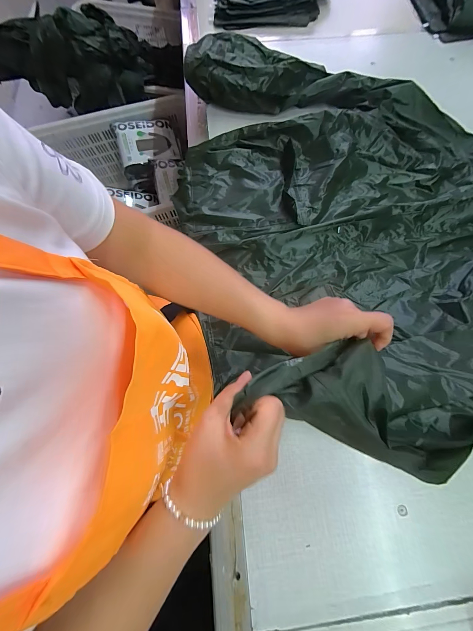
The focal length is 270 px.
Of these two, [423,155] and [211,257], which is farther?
[423,155]

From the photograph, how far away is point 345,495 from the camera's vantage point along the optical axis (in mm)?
431

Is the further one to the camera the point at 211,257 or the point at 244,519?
the point at 244,519

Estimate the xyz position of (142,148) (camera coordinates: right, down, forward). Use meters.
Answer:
(-0.416, -0.763, 1.172)

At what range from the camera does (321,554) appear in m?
0.416

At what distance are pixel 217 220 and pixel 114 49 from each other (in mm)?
1151

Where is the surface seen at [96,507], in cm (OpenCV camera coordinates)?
(-8.8, 12.1, 19.2)

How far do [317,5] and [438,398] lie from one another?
3.462 ft

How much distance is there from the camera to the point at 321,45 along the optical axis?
0.703m

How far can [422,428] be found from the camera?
29.9 cm

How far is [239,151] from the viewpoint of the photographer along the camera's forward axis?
56.8 centimetres

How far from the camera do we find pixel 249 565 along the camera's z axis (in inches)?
16.39

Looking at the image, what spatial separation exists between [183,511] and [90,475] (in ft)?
0.258

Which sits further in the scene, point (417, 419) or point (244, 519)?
point (244, 519)

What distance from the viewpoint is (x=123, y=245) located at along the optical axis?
29.9 cm

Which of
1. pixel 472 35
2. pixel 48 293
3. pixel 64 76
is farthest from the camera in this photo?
pixel 64 76

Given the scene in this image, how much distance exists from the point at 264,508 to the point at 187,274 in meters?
0.366

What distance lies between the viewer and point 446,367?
1.073 feet

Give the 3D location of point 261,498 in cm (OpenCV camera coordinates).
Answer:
(4.1, 27.0, 43.2)

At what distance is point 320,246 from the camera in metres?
0.514

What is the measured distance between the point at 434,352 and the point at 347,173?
16.20 inches

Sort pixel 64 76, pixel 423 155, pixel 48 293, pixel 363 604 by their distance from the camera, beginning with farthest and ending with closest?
pixel 64 76
pixel 423 155
pixel 363 604
pixel 48 293

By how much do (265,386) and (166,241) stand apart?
194 mm
